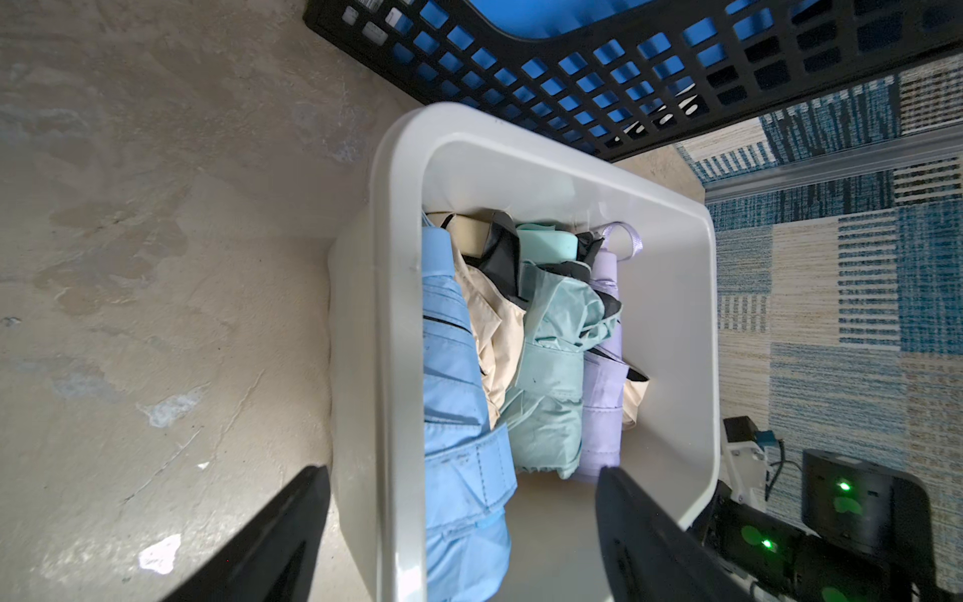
Q: Right or left: which way to slide the gripper toward the umbrellas seen at (552, 385)?
A: right
Q: How far must you still advance to be level with the umbrellas seen at (552, 385)?
A: roughly 110 millimeters
Q: how to center the jaws on the storage box seen at (402, 312)? left or right, up or down, how much
A: left by 19 millimeters, then up by 37 millimeters
Q: Could you estimate how far the storage box seen at (402, 312) is from the camera?
A: roughly 101 millimeters
